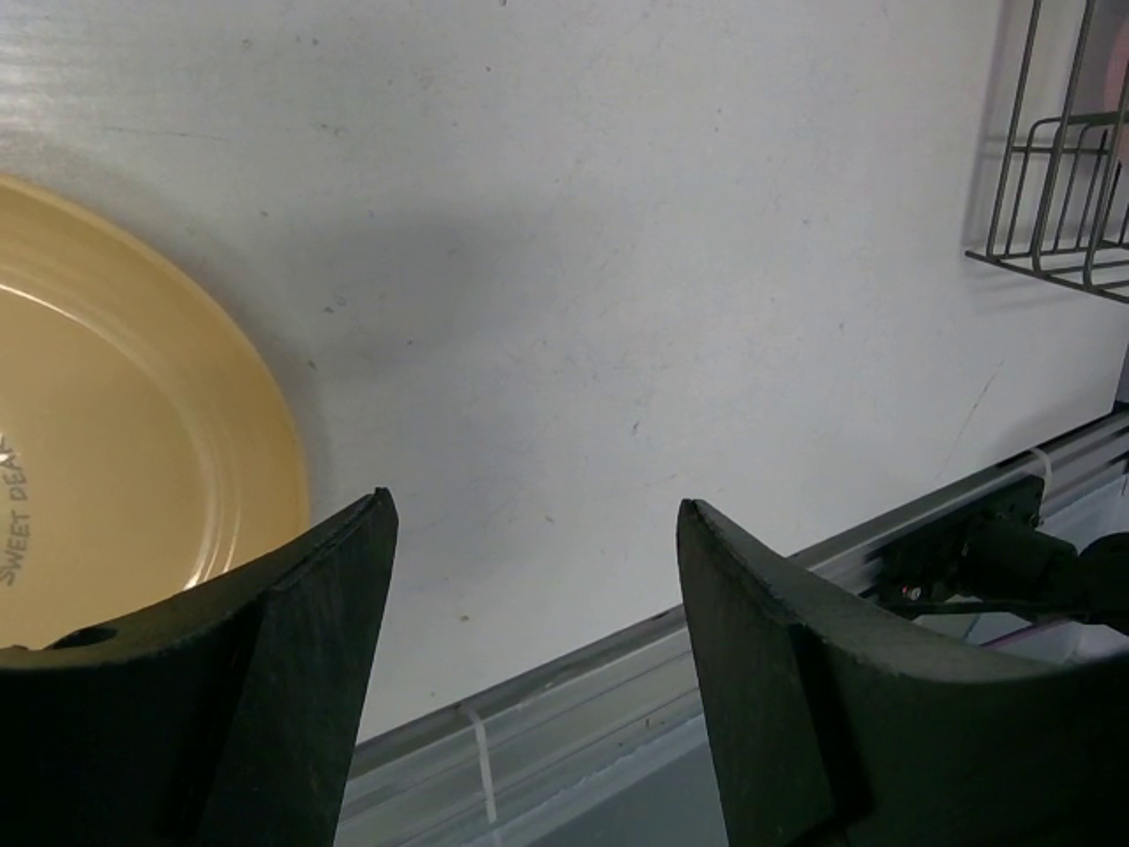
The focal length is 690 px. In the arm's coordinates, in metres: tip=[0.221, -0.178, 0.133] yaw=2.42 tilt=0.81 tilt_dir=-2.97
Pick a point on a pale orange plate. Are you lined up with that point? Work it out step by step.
Pale orange plate: at (154, 475)
Spot straight below the gripper: (358, 394)
Offset right in the picture ≈ -0.068 m
Offset up in the picture ≈ -0.017 m
Picture right, in the arm's axes = (cos(yaw), sin(yaw)) = (cos(2.42), sin(2.42)) = (-0.751, 0.661)
Picture up, in the arm's axes = (-sin(yaw), cos(yaw)) = (-0.661, -0.751)
Move = offset right · picture right + offset up · picture up = -0.068 · (-0.751, 0.661) + (-0.017) · (-0.661, -0.751) = (0.062, -0.032) m
Target = tip + move = (0.221, -0.178) + (0.062, -0.032) = (0.283, -0.210) m
Distance to move = √(0.062² + (-0.032)²) = 0.070 m
Lined up (within 0.02 m)? 0.070 ≥ 0.02, so no
